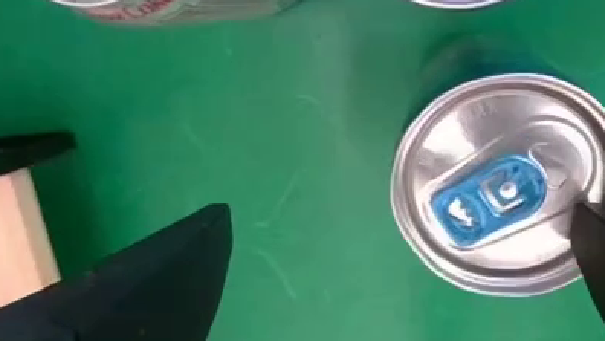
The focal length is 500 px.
[request] At what distance from the camera does the spot at pixel (153, 294) appear, in m? Digits only.
[reply] 0.078
[request] What is the distance between the spot at pixel (97, 260) and the spot at pixel (358, 256), measured point to point, in m? Digits only.
[reply] 0.158
[request] Which is farther out, the spot at pixel (246, 176) or the spot at pixel (469, 25)?
[reply] spot at pixel (246, 176)
[request] Distance, the spot at pixel (153, 294) to the spot at pixel (465, 129), in m? Digits only.
[reply] 0.068
[request] please estimate depth for the spot at pixel (358, 256)
Give it in m. Digits only.
[reply] 0.272
[request] From the camera, how far is the spot at pixel (465, 129), in m? Digits only.
[reply] 0.104
[request] Can you tell me which is farther away, the spot at pixel (306, 34) or the spot at pixel (97, 260)?
[reply] spot at pixel (97, 260)
